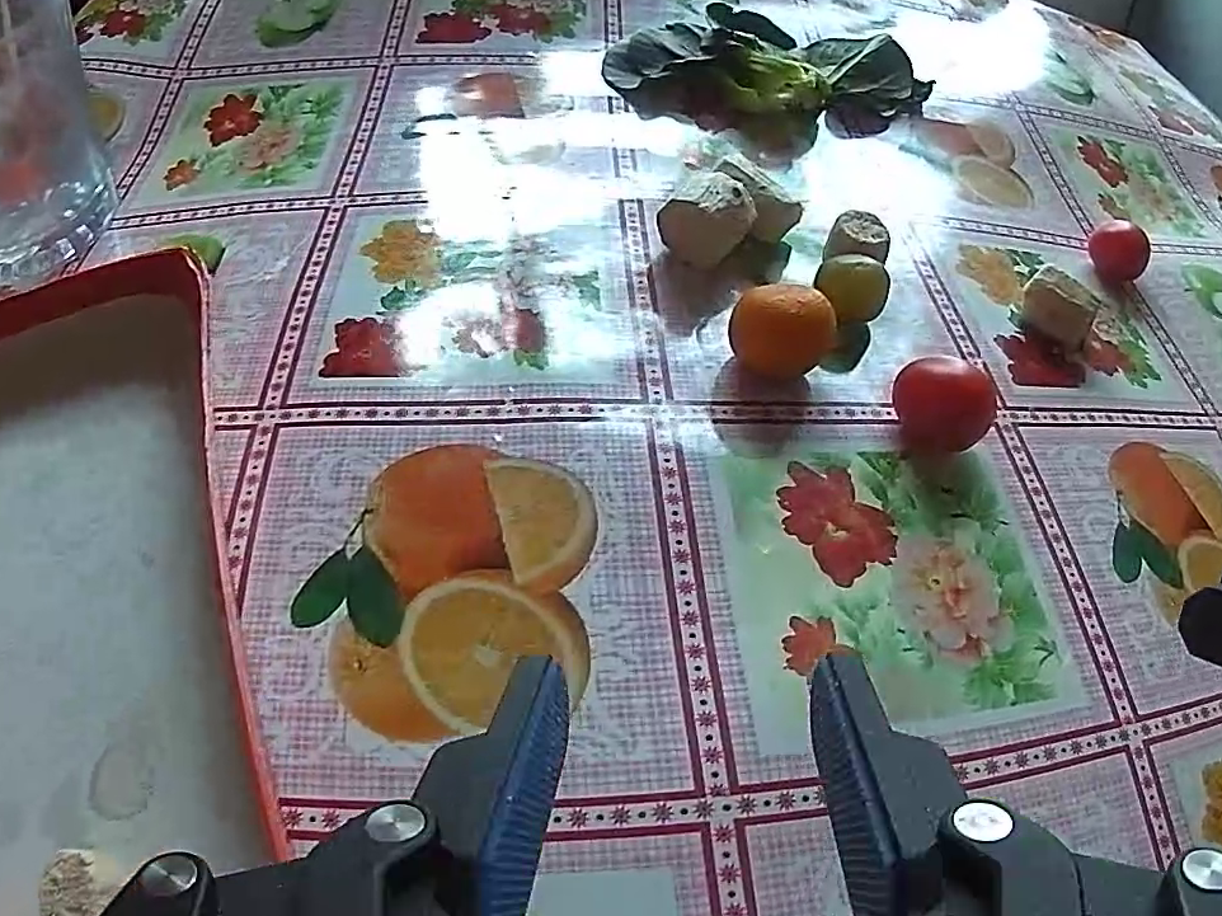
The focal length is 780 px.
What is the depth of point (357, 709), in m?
0.17
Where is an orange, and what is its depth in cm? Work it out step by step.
Position in the image: (785, 328)
Edges: (728, 330), (837, 330)
Span in pixels = 837 - 728 = 109 px
Real span ≈ 3.5 cm
Depth = focal length * real span / span in pixels = 780 * 3.5 / 109 = 25.0 cm
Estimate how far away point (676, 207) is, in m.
0.27
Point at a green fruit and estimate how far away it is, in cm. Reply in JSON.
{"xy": [855, 282], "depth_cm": 27.2}
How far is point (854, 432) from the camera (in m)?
0.25
